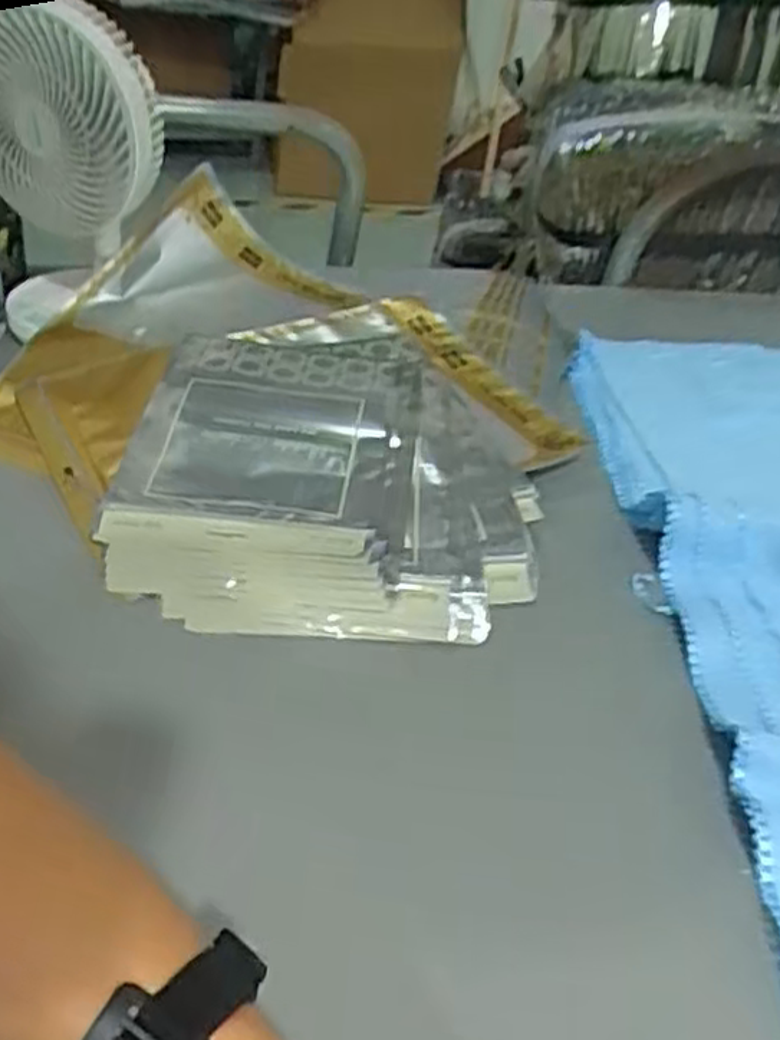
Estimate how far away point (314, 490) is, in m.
0.65
